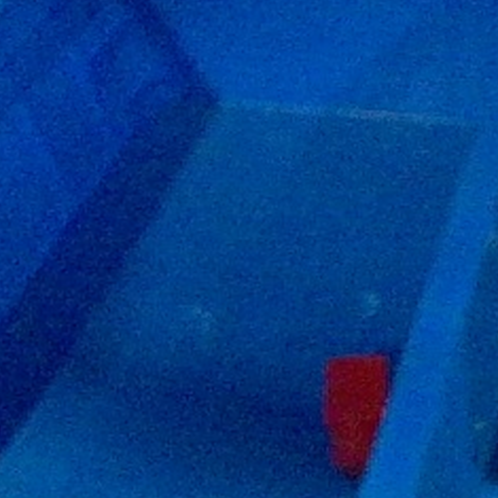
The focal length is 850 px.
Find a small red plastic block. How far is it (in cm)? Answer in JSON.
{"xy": [357, 380], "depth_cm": 42.1}
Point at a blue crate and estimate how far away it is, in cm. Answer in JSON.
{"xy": [200, 168], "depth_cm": 64.1}
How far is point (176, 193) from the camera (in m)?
0.62
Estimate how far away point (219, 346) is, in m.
0.51
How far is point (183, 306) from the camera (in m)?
0.53
